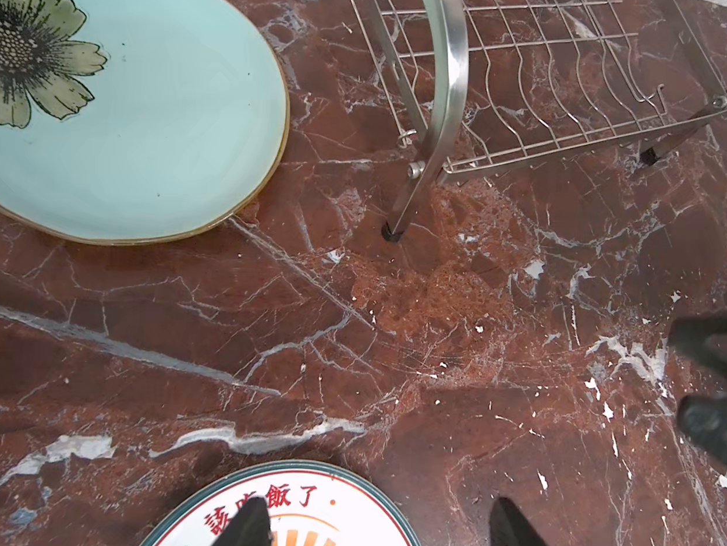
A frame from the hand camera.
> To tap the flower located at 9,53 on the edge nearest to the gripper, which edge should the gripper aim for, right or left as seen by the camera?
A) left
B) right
B
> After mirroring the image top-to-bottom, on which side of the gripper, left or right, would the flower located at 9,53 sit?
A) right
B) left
B
